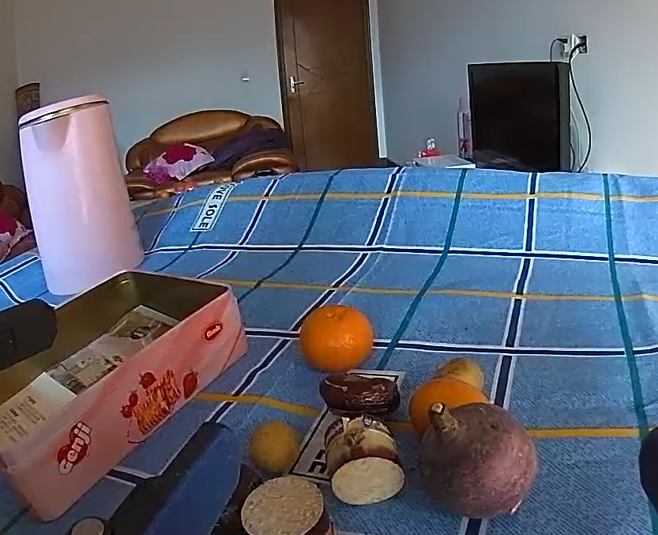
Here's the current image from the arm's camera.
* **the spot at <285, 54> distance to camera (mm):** 4177
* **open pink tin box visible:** True
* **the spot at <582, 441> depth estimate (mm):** 201
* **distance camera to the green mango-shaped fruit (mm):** Not visible
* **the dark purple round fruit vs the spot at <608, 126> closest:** dark purple round fruit
